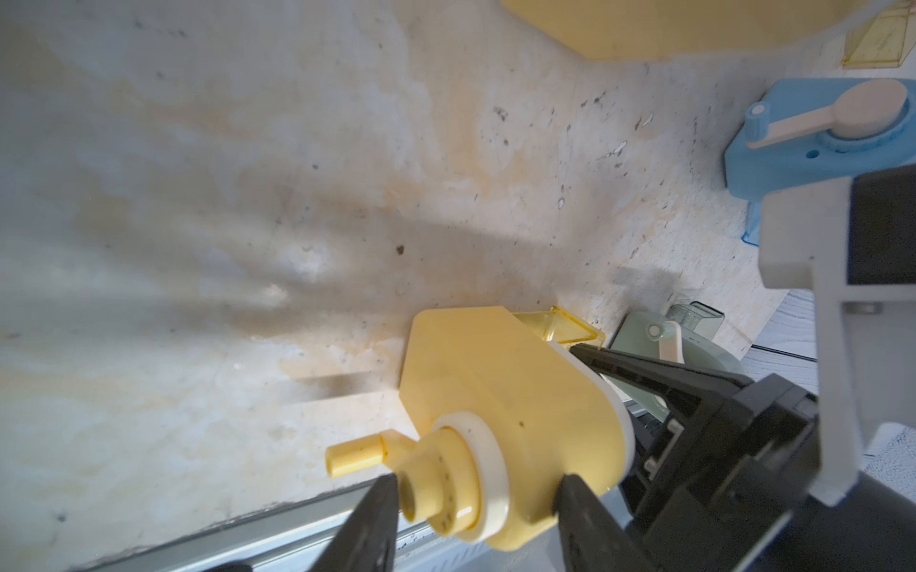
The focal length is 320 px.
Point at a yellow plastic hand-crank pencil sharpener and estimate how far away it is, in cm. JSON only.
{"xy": [510, 421], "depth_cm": 9.5}
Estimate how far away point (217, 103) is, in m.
0.076
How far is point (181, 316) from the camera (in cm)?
9.1
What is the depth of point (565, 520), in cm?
8.4
